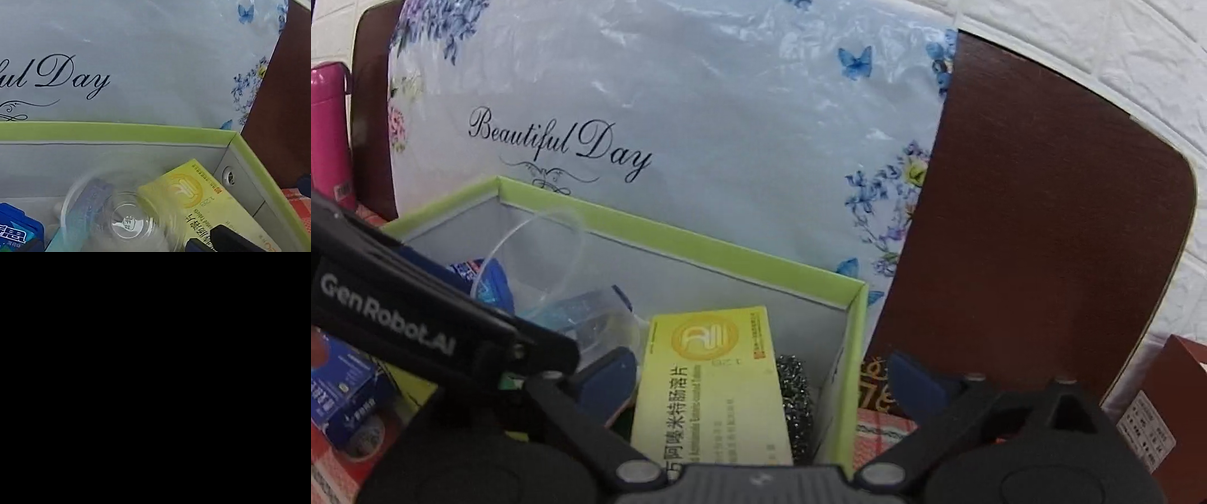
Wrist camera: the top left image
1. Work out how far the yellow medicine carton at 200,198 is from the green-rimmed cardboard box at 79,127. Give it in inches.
4.6 in
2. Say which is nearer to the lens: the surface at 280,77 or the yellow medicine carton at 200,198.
the yellow medicine carton at 200,198
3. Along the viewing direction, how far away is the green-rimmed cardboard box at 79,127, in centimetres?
21.8 cm
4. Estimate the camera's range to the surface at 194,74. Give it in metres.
0.236 m
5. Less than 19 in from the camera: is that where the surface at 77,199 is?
yes
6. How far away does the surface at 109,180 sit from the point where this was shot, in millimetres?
236 mm
